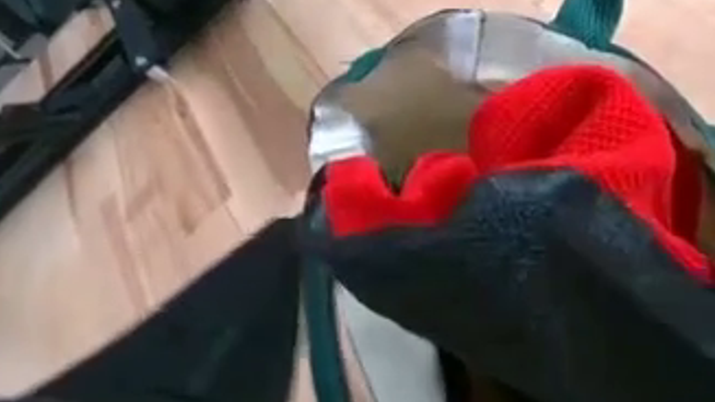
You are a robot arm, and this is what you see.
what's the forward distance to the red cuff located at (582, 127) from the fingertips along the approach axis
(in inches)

2.0 in.

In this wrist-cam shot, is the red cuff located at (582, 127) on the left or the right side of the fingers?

Right.

